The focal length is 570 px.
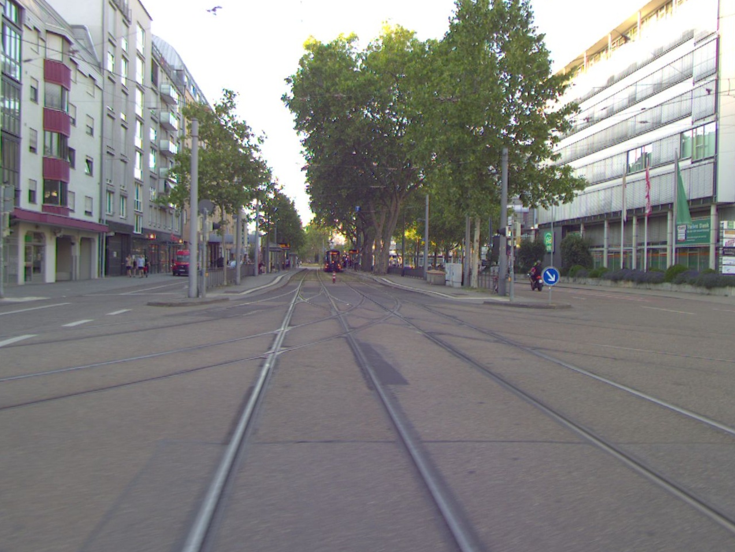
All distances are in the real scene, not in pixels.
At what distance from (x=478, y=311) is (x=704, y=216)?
3866 centimetres

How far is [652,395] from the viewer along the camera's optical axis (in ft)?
23.6

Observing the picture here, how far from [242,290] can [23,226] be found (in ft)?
48.6

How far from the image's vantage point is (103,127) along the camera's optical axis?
140 ft

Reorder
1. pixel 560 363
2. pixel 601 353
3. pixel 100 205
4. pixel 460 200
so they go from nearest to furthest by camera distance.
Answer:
pixel 560 363
pixel 601 353
pixel 460 200
pixel 100 205

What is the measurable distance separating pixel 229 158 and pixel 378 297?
10198 mm

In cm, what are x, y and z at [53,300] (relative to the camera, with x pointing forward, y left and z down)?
(1999, 1127, 83)

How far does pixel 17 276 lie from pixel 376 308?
2267 centimetres

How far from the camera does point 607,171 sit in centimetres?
6165

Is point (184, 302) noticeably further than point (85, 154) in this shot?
No

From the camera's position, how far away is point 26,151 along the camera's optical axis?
101 ft

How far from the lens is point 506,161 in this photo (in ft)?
92.5

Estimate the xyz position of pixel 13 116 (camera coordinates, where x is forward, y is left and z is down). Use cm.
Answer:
(2975, 1912, -826)

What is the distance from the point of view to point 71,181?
37.0 meters

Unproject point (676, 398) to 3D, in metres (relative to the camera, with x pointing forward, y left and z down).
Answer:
(7.02, -3.69, 1.40)

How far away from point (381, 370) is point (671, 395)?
3688mm

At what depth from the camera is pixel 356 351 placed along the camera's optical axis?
32.5 feet

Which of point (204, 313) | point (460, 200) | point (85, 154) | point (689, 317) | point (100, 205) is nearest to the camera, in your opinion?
point (204, 313)

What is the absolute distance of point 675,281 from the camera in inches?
1478

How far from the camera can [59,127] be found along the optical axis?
3326 cm

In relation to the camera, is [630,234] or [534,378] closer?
[534,378]

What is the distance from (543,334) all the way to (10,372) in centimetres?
1013

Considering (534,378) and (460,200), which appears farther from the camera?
(460,200)
